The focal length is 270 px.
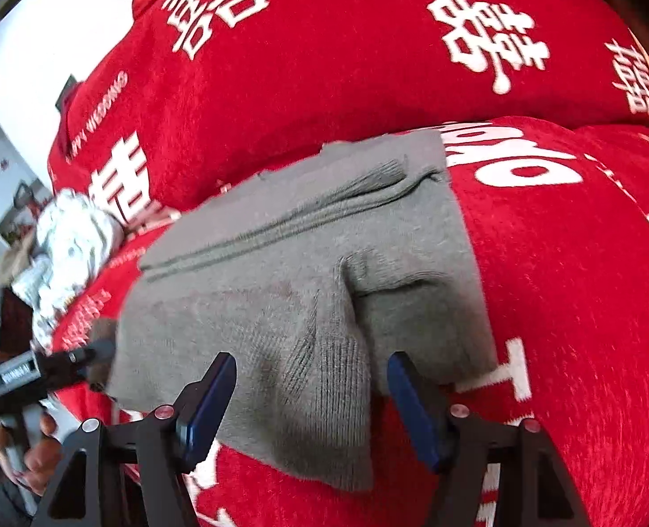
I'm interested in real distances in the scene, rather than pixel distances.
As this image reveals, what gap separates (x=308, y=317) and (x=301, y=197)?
141 millimetres

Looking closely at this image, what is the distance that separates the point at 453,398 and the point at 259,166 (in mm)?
476

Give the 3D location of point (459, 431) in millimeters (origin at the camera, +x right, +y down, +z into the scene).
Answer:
(40, 47, 60)

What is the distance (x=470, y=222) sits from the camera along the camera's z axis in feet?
0.581

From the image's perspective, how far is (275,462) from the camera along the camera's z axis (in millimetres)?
110

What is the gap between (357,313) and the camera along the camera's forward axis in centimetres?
15.4

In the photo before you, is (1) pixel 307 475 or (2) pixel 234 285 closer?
(1) pixel 307 475

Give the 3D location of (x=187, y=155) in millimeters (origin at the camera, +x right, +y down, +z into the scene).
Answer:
(-260, -216, 455)

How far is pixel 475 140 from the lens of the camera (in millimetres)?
284

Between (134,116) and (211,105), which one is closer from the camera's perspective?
(211,105)

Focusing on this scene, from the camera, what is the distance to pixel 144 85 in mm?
429

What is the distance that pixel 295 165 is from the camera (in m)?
0.415

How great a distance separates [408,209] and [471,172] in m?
0.093

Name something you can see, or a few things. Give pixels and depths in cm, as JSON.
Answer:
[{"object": "sweater", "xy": [300, 269], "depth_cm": 20.2}]

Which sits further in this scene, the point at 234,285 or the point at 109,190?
the point at 109,190

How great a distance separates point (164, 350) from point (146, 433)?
0.439ft

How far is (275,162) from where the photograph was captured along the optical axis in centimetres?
46.5

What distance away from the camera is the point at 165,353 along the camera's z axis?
16.8 centimetres
